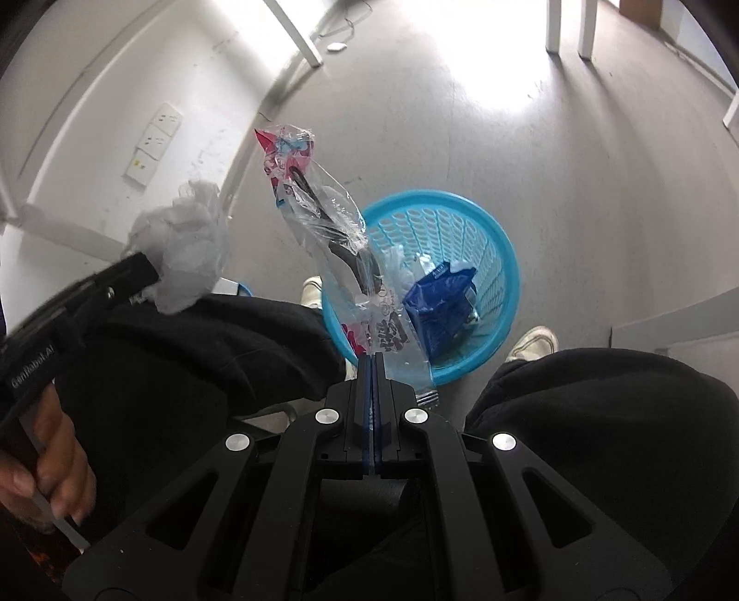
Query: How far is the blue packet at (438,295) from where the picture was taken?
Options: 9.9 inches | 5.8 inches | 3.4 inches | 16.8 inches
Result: 16.8 inches
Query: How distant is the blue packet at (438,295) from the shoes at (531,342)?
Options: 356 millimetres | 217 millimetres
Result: 217 millimetres
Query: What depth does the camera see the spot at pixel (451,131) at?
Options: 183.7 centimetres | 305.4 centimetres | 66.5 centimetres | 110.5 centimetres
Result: 66.5 centimetres
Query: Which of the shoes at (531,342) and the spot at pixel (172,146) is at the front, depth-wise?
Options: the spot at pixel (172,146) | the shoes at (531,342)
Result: the shoes at (531,342)
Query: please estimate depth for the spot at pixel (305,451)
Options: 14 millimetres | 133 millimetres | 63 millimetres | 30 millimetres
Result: 63 millimetres
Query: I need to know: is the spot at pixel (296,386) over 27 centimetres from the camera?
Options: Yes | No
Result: Yes
